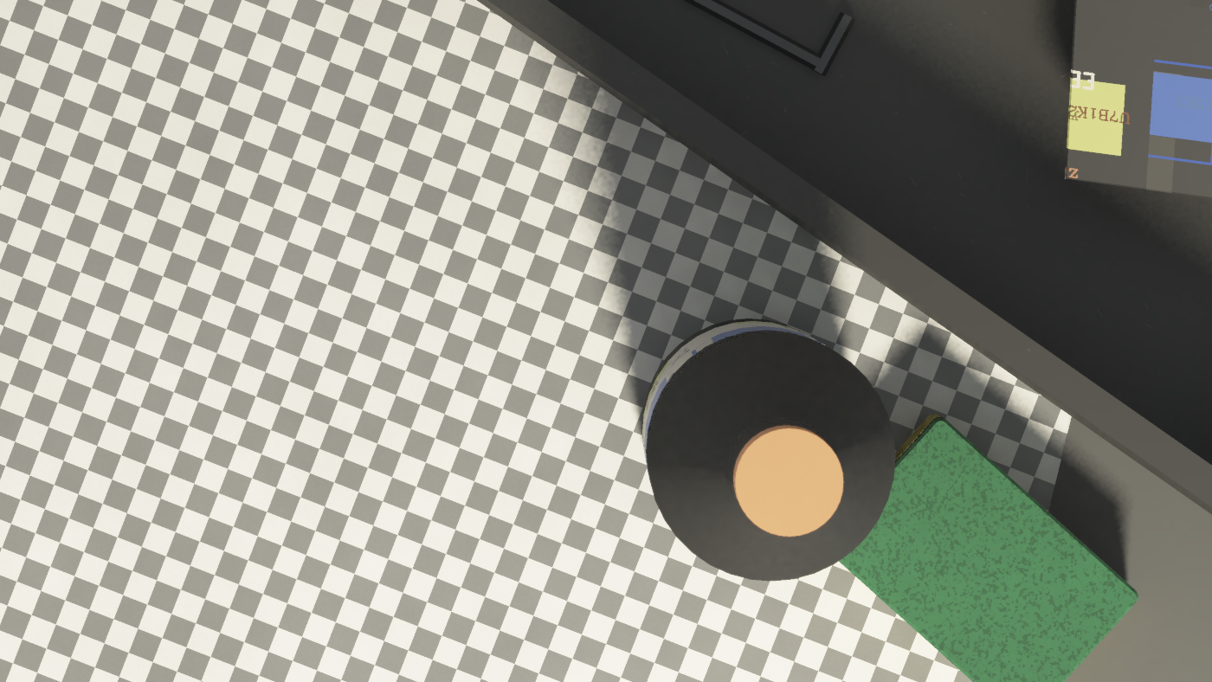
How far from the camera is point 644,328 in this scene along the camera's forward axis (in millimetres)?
1397

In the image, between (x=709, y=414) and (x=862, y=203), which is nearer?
(x=709, y=414)

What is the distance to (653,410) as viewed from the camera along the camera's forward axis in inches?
49.08

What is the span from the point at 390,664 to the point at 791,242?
0.675 feet

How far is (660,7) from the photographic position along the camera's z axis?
1.390 meters

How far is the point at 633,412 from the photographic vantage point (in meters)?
1.398

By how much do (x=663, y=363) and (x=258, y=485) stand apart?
15.0cm

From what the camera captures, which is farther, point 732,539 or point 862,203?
point 862,203

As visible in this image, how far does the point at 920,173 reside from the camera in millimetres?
1392

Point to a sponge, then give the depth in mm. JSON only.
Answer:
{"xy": [985, 566], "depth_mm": 1369}

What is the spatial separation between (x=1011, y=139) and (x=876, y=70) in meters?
0.053

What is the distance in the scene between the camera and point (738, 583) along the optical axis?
1.400 metres

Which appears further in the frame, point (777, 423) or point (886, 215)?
point (886, 215)

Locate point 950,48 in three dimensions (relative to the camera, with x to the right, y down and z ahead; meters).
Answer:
(0.121, -0.103, 1.391)

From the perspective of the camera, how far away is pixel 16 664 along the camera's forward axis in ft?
4.595

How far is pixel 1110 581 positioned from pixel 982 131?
0.164m

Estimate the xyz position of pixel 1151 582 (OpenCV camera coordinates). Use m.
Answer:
(0.193, 0.086, 1.399)

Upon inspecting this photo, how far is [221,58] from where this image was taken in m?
1.394
